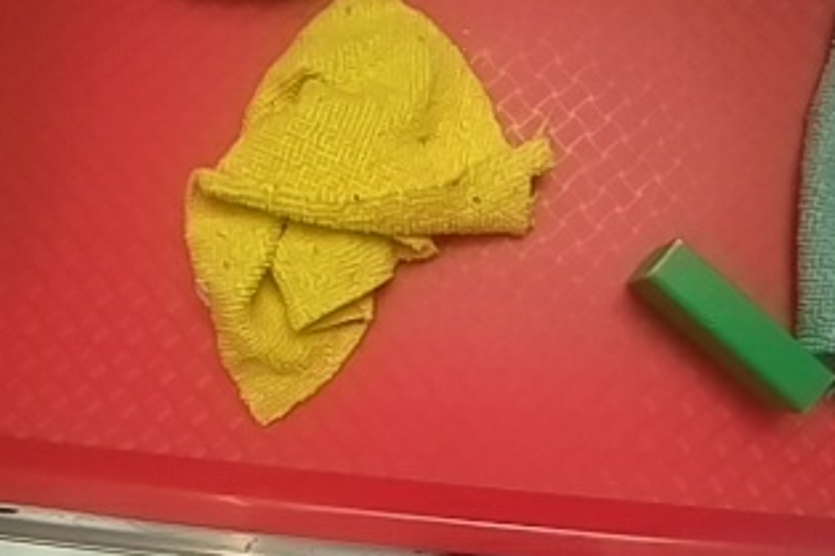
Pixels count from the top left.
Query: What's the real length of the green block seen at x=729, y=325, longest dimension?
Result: 2.5 in
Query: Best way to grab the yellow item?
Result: Pinch a raised fold and lift
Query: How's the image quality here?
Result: Slightly soft and grainy
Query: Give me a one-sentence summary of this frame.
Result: A crumpled yellow cloth and a green rectangular block sit on a red textured tray, with part of a teal cloth at the right edge.
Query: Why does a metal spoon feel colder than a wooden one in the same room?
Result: Metal conducts heat away from your hand faster than wood does.
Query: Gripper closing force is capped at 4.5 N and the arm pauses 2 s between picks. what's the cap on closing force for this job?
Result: The closing force is capped at 4.5 N.
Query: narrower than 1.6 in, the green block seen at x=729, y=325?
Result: yes
